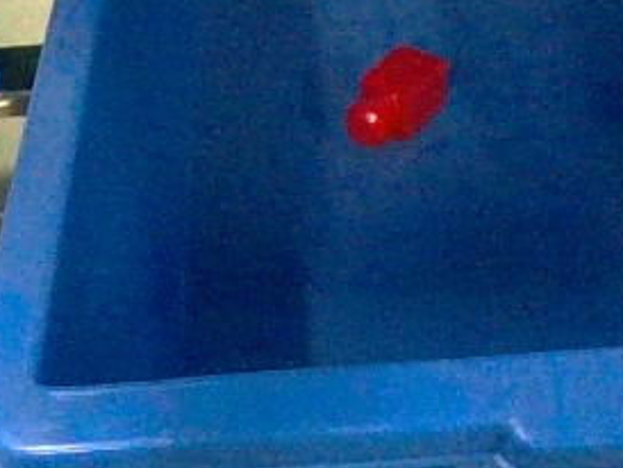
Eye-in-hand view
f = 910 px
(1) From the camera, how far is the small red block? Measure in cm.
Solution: 49.3
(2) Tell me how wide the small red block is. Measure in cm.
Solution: 4.4
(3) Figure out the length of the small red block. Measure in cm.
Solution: 6.6
